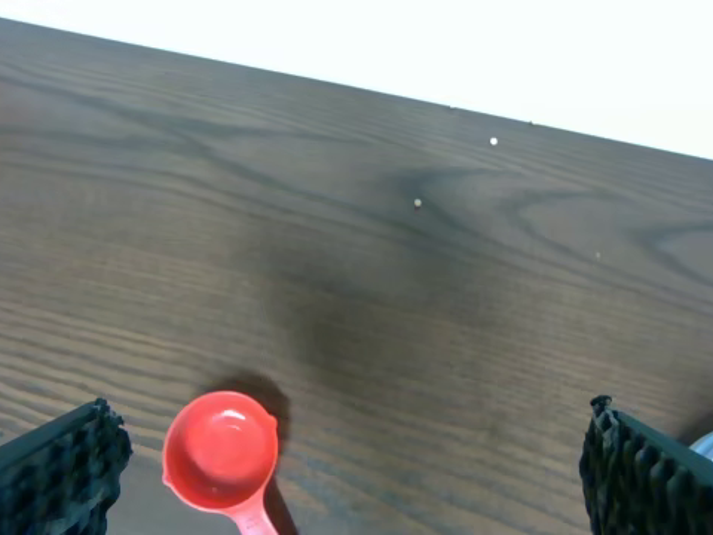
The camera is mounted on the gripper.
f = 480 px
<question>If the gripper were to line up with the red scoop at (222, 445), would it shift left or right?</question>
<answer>The side of the gripper that the red scoop at (222, 445) is on is the left.</answer>
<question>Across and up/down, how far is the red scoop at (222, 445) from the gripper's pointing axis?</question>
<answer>To line the gripper up with the red scoop at (222, 445) in its own frame, it should move 83mm left and 153mm down.</answer>
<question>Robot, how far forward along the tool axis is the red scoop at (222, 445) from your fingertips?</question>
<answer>In the pointing direction, the distance still to close between the jaws and the red scoop at (222, 445) is 144mm.</answer>
